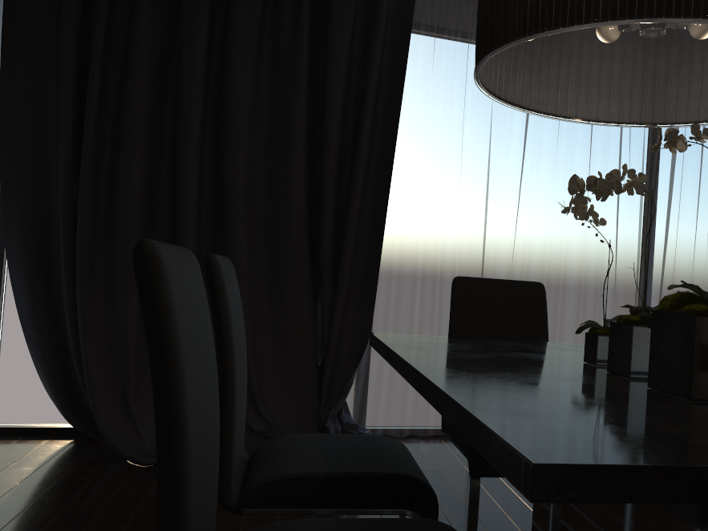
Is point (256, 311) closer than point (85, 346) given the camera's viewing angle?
No

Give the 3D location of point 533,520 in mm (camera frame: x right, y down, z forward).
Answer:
(505, 720, 1948)

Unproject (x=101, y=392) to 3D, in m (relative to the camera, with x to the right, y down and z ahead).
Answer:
(-1.19, 0.61, 3.57)

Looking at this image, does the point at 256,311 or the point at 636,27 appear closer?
the point at 636,27

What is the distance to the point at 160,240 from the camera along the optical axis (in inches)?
149

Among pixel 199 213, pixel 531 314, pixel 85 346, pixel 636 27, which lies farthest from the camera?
pixel 199 213

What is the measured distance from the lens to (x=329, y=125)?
3906mm

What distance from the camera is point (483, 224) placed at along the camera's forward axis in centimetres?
428

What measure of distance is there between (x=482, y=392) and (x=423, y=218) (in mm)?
3142

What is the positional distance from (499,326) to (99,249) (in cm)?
213

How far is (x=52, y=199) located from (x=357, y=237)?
61.3 inches

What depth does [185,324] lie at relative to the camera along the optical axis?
3.22 ft

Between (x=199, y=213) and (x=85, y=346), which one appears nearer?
(x=85, y=346)

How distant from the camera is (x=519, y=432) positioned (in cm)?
83

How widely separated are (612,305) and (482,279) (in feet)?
6.98

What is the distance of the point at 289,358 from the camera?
393cm

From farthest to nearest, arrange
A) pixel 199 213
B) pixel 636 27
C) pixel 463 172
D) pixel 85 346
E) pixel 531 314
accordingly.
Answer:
pixel 463 172 → pixel 199 213 → pixel 85 346 → pixel 531 314 → pixel 636 27

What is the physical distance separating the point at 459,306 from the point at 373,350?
64.8 inches

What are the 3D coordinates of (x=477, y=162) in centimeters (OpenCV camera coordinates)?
(76, -64, 430)

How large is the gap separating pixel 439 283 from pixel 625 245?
129 cm

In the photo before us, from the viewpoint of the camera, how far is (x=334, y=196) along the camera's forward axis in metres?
3.96

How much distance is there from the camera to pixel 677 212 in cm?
451

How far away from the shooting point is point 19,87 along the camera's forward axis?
3.74 meters
